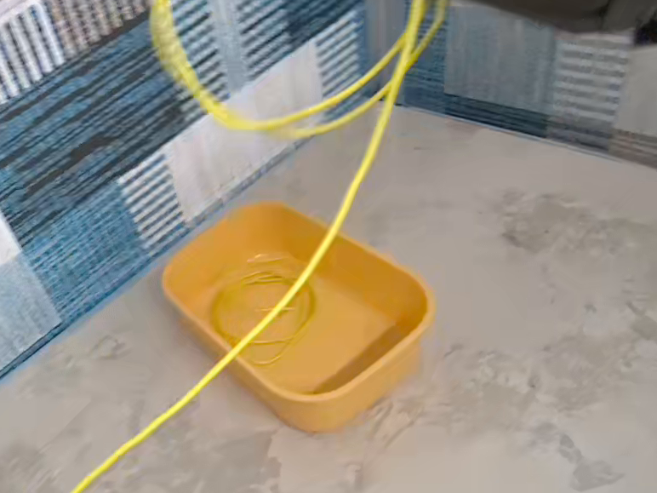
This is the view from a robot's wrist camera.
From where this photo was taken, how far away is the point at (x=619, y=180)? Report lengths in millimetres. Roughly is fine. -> 719 mm
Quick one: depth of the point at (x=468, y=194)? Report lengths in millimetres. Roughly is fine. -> 732 mm
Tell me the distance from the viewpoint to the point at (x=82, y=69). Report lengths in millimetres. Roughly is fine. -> 585 mm
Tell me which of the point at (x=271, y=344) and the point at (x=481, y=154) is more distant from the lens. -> The point at (x=481, y=154)
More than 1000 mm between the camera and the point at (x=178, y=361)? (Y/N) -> N
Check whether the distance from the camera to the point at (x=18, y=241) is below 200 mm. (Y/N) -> N
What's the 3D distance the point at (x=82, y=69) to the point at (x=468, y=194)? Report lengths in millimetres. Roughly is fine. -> 438 mm
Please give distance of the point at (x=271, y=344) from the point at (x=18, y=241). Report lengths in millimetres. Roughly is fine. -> 301 mm
